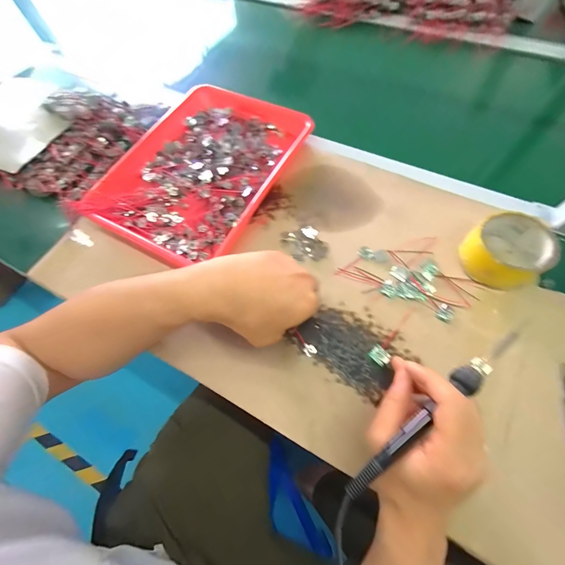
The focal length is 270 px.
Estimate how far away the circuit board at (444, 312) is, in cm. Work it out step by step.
Opposite edges: (437, 308), (452, 318)
Physical size ≈ 2.2 cm
Apparent size = sqrt((452 - 437)^2 + (318 - 308)^2) = 18 px
Depth = focal length * physical size / apparent size = 270 * 2.2 / 18 = 33.0 cm
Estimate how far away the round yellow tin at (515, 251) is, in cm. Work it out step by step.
Opposite edges: (458, 251), (560, 251)
Physical size ≈ 12.7 cm
Apparent size = 560 - 458 = 102 px
Depth = focal length * physical size / apparent size = 270 * 12.7 / 102 = 33.6 cm
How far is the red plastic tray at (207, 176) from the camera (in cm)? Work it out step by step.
Opposite edges: (241, 94), (136, 247)
Physical size ≈ 30.2 cm
Apparent size = sqrt((241 - 136)^2 + (247 - 94)^2) = 186 px
Depth = focal length * physical size / apparent size = 270 * 30.2 / 186 = 43.8 cm
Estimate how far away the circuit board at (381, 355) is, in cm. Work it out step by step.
Opposite edges: (371, 348), (389, 363)
Physical size ≈ 2.7 cm
Apparent size = sqrt((389 - 371)^2 + (363 - 348)^2) = 23 px
Depth = focal length * physical size / apparent size = 270 * 2.7 / 23 = 31.7 cm
